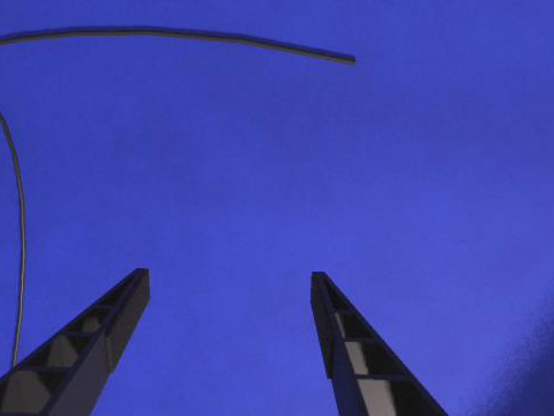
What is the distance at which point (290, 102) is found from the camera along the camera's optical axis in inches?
13.10

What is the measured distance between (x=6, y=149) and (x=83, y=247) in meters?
0.103

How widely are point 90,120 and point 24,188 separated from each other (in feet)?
0.292

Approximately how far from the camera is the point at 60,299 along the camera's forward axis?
1.330 feet

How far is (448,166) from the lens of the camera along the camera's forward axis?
33.9 cm

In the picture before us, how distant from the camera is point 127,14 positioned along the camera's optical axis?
0.322 m

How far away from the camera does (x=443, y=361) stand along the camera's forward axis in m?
0.391

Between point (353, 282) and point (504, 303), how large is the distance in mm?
117

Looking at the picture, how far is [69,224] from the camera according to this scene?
1.247 feet

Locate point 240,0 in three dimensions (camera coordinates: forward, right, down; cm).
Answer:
(31.3, -2.5, -14.3)

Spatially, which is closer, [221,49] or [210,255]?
[221,49]

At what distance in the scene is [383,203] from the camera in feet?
1.154

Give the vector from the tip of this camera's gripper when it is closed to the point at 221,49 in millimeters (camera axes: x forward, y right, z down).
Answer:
(166, -24, -141)

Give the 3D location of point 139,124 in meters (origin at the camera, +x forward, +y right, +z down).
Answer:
(0.347, -0.107, -0.065)

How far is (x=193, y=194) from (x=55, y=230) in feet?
0.427

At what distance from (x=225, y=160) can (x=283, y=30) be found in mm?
102

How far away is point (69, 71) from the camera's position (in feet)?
1.109

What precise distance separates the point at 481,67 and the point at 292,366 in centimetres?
28.1

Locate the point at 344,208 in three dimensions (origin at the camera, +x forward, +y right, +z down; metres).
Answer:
(0.355, 0.052, 0.000)

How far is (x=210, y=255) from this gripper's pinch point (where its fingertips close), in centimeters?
22.3

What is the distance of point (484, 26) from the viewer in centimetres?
30.8
